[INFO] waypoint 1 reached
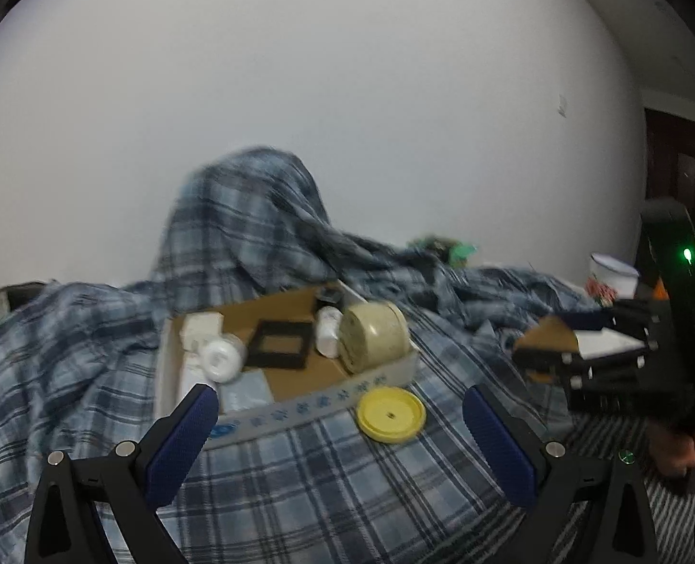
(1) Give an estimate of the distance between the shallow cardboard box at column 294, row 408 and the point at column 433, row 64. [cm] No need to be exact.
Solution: Around 70 centimeters, point to point.
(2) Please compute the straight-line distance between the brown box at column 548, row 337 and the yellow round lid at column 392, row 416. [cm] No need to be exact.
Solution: 14 centimeters
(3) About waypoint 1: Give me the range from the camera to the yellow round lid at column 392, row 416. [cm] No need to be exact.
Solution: Depth: 23 centimeters.
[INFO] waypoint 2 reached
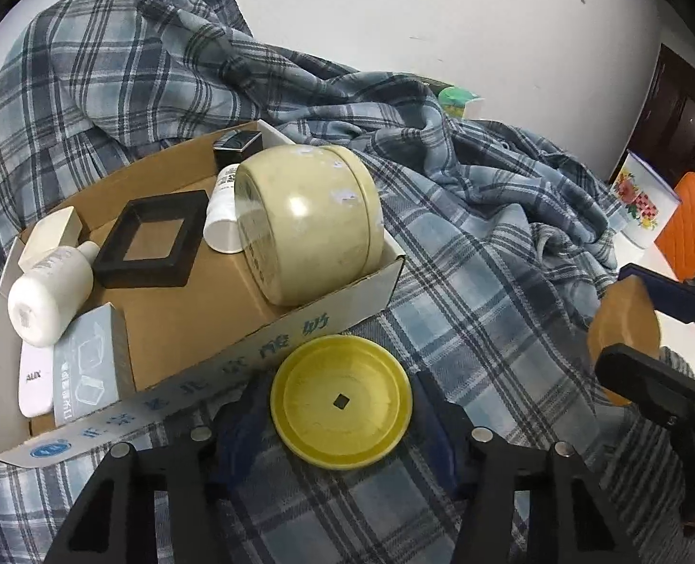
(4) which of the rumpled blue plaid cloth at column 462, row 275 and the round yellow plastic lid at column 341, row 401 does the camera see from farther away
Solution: The rumpled blue plaid cloth lies farther out.
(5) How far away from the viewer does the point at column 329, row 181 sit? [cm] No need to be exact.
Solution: It's 11 centimeters away.
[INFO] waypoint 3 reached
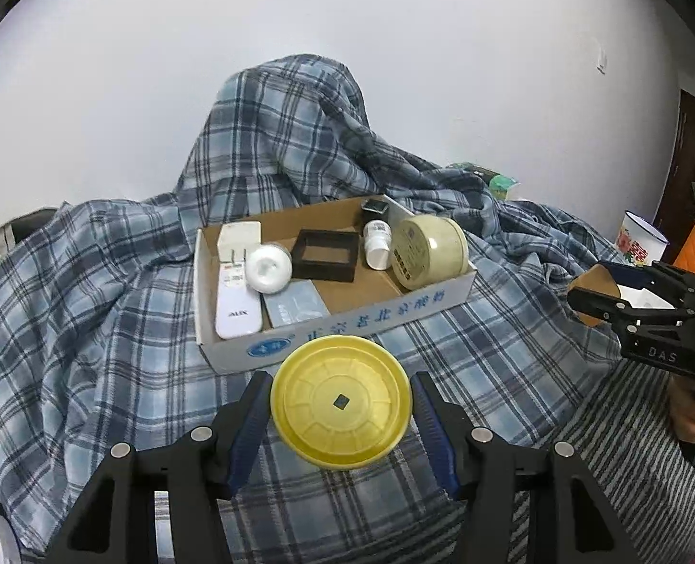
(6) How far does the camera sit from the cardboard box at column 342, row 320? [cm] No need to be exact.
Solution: The camera is 21 centimeters from the cardboard box at column 342, row 320.
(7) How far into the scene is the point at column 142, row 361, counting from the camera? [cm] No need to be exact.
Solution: It's 19 centimeters away.
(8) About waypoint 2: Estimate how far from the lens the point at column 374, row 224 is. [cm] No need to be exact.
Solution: It's about 12 centimeters away.
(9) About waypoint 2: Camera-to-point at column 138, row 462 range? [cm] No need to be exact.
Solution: It's 6 centimeters away.
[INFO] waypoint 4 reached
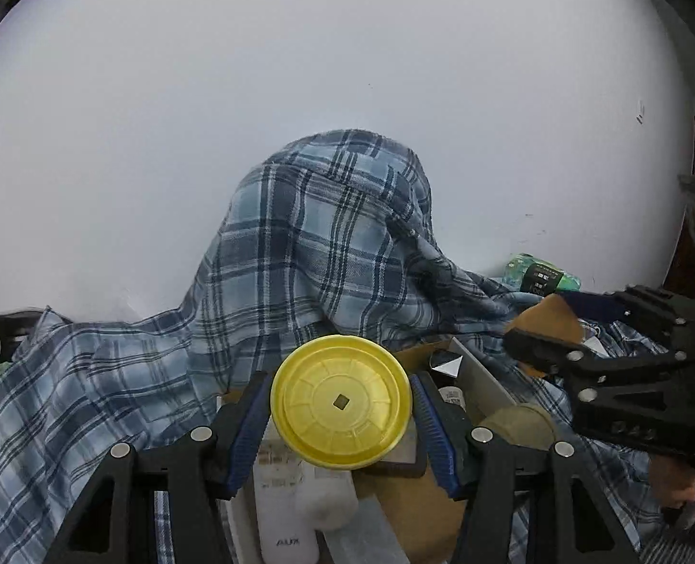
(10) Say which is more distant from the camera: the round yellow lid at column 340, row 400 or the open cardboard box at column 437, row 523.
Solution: The open cardboard box, I'd say.
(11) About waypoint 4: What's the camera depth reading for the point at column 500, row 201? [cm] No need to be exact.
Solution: The point at column 500, row 201 sits about 44 centimeters away.
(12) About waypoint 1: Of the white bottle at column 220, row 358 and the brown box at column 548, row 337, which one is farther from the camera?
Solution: Probably the white bottle.
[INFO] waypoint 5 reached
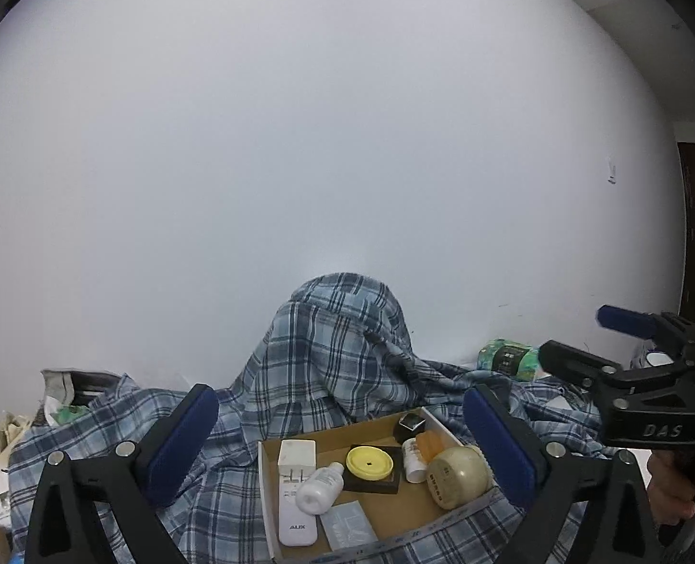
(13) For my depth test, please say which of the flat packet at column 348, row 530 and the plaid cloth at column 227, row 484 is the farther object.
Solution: The more distant is the plaid cloth.
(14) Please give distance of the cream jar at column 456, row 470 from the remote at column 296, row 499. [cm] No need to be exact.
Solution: That's roughly 17 centimeters.
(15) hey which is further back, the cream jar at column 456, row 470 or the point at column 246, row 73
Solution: The point at column 246, row 73 is more distant.
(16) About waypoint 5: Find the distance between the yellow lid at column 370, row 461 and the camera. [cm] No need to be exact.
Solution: The depth is 31 centimeters.
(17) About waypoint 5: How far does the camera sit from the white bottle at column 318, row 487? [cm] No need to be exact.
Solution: Roughly 24 centimeters.
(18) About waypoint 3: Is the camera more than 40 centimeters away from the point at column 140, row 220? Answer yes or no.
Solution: no
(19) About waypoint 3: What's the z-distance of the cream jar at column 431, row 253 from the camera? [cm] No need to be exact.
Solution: Estimated at 24 centimeters.
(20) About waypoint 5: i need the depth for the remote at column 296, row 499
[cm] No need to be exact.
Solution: I'd estimate 24 centimeters.
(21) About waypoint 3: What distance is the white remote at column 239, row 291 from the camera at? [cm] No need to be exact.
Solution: About 25 centimeters from the camera.
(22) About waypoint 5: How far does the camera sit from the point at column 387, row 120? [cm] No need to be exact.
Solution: Roughly 47 centimeters from the viewpoint.
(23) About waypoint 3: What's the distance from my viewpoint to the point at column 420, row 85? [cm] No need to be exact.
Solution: 45 centimeters from the camera.
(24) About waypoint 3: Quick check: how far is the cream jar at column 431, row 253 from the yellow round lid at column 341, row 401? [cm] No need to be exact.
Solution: It's about 16 centimeters.
